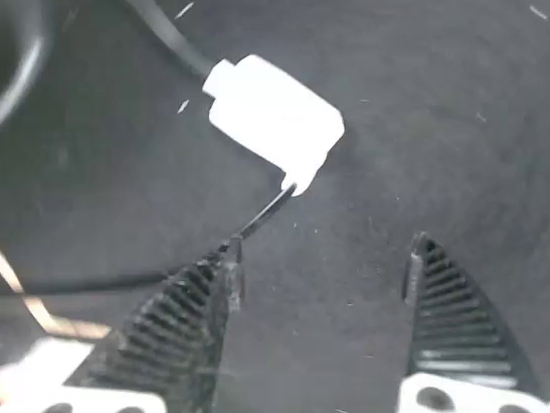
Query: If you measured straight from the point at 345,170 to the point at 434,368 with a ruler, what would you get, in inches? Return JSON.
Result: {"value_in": 5.4}
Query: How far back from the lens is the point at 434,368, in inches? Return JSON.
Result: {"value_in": 3.3}
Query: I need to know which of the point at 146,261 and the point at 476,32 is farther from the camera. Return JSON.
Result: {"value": "point at 146,261"}
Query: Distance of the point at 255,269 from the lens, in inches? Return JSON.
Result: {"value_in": 9.4}
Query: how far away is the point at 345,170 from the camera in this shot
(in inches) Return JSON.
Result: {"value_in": 8.5}
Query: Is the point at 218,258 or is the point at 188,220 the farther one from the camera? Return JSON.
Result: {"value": "point at 188,220"}
